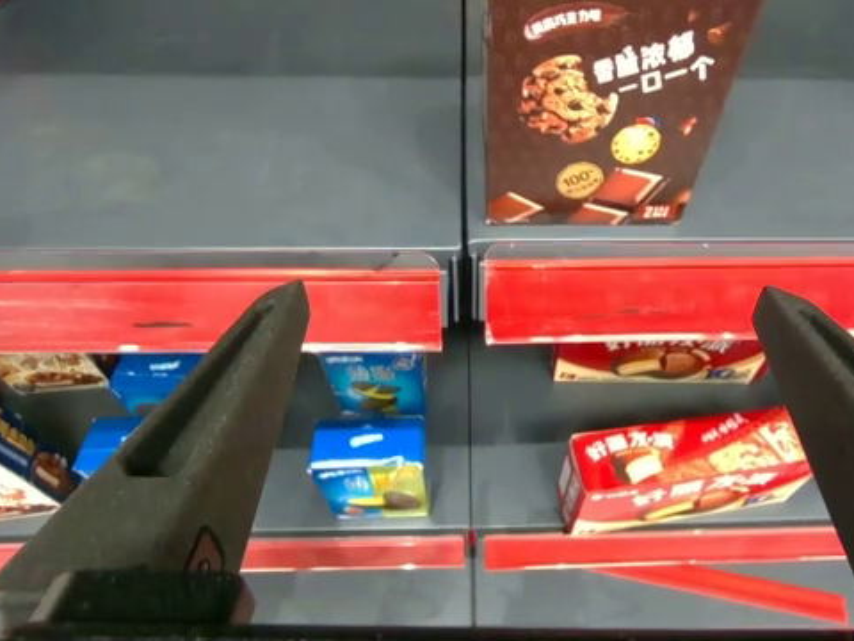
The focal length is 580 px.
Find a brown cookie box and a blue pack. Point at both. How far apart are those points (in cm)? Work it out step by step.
Brown cookie box: pixel (612, 72), depth ≈ 20.5 cm
Blue pack: pixel (367, 453), depth ≈ 50.3 cm
Gap across the image ≈ 25.3 cm
Depth gap = 50.3 - 20.5 = 29.8 cm
Total distance = sqrt(gap across the image^2 + depth gap^2) = sqrt(25.3^2 + 29.8^2) = 39.1 cm
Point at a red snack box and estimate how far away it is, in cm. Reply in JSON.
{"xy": [671, 470], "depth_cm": 51.3}
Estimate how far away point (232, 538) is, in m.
0.087
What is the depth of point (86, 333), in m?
0.264
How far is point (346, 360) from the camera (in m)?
0.569
